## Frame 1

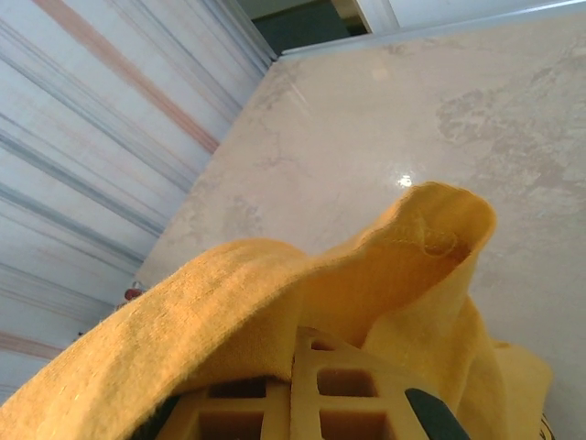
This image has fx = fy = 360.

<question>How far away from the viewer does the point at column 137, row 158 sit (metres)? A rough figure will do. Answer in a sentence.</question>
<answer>From the viewpoint of this photo, the point at column 137, row 158 is 0.72 m away.</answer>
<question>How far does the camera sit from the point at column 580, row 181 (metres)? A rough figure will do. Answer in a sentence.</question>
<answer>The distance from the camera to the point at column 580, row 181 comes out to 0.33 m.</answer>
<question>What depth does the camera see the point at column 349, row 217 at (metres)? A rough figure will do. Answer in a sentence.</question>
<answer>Measured from the camera, the point at column 349, row 217 is 0.46 m away.</answer>
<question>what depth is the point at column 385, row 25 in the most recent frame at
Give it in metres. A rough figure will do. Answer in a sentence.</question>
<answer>Looking through the camera, the point at column 385, row 25 in the most recent frame is about 0.70 m away.</answer>
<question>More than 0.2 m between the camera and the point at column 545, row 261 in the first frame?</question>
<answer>yes</answer>
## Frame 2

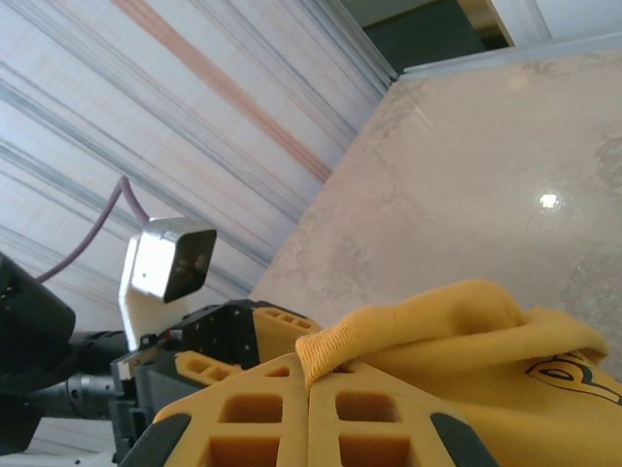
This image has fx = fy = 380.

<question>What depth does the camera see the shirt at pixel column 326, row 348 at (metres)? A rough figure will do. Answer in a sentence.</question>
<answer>Relative to the camera, the shirt at pixel column 326, row 348 sits at a depth of 0.08 m.</answer>
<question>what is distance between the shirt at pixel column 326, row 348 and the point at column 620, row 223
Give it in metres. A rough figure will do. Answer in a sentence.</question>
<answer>The point at column 620, row 223 lies at a distance from the shirt at pixel column 326, row 348 of about 0.38 m.</answer>
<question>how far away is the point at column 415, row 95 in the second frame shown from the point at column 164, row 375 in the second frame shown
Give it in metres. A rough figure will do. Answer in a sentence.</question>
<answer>Taking depth into account, the point at column 164, row 375 in the second frame shown and the point at column 415, row 95 in the second frame shown are 0.67 m apart.</answer>
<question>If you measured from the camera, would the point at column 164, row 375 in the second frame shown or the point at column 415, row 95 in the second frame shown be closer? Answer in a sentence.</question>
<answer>The nearer to the camera, of the point at column 164, row 375 in the second frame shown and the point at column 415, row 95 in the second frame shown, is the point at column 164, row 375 in the second frame shown.</answer>
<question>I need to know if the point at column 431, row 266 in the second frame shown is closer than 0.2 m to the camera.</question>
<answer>no</answer>
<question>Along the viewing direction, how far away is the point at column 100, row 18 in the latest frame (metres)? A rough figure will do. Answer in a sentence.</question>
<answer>The picture puts the point at column 100, row 18 in the latest frame at a depth of 0.59 m.</answer>
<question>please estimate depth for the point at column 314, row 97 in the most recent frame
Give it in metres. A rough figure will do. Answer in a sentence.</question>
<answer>The estimated depth of the point at column 314, row 97 in the most recent frame from the camera is 0.78 m.</answer>
